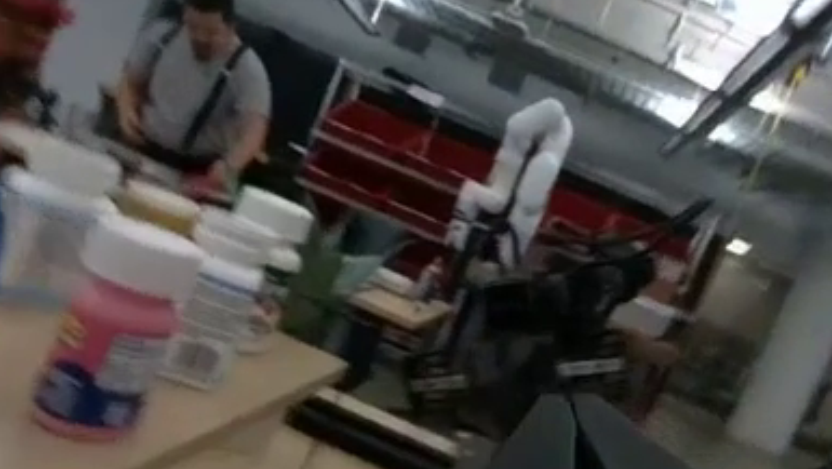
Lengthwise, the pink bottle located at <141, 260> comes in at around 82 millimetres.
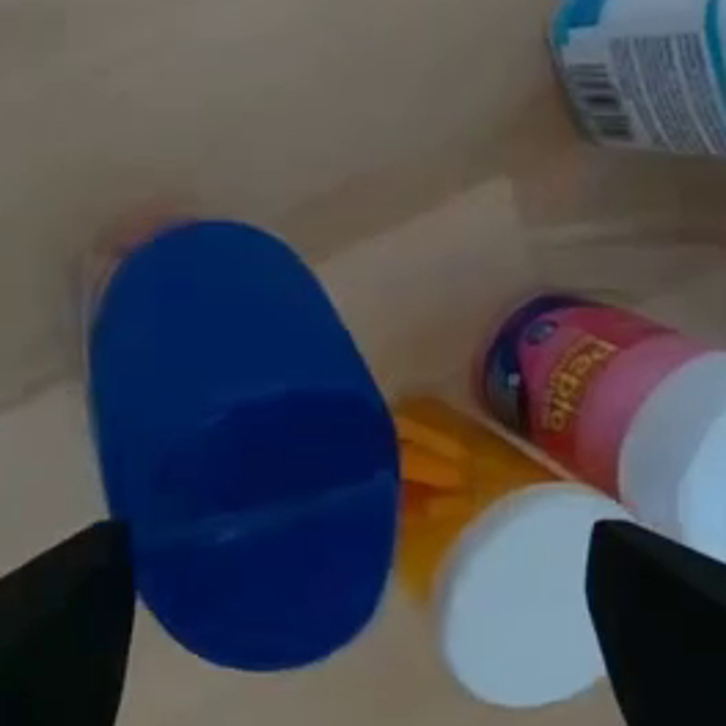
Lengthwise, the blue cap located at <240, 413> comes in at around 64 millimetres.
